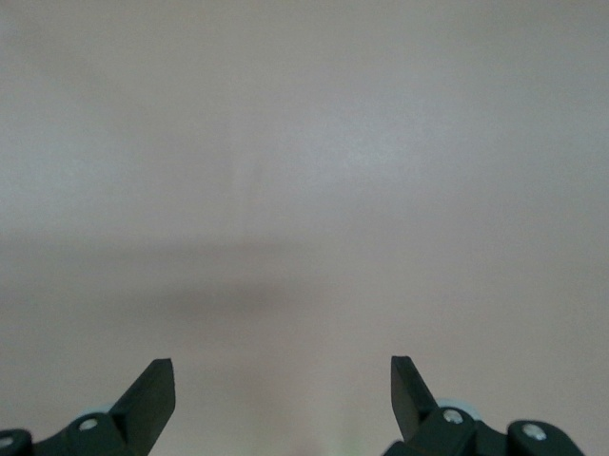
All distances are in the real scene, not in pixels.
the spot at (323, 114) → the spot at (500, 148) length:
31.9 centimeters.
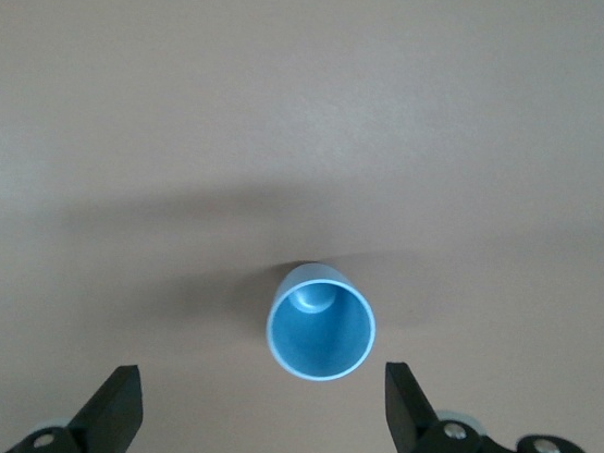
the spot at (426, 440) → the spot at (550, 311) length:
39.3 centimeters.
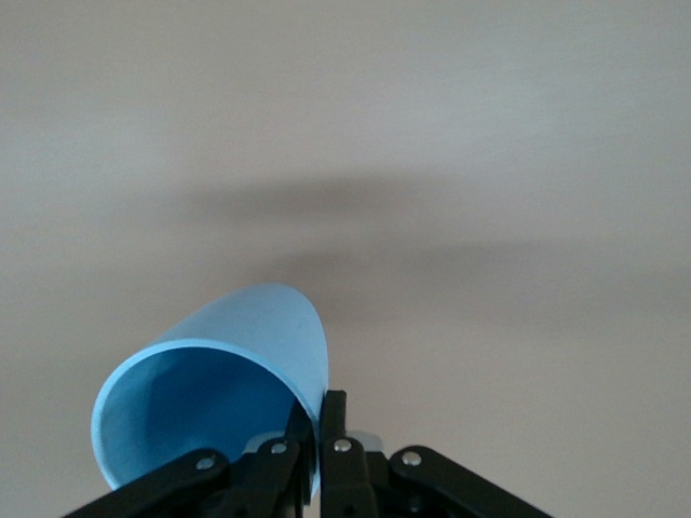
the spot at (585, 472) → the spot at (538, 217) length:
23.1 centimeters.
